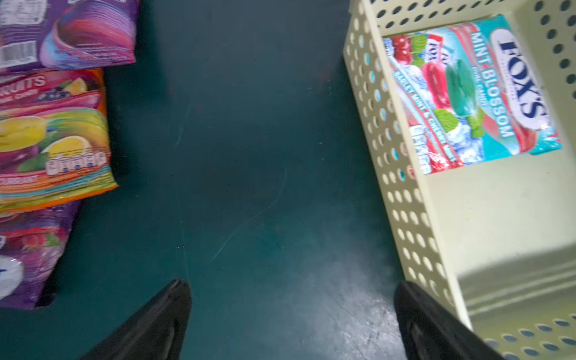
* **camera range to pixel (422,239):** 151 mm
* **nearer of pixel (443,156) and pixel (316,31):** Pixel (443,156)
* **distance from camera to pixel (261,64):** 225 mm
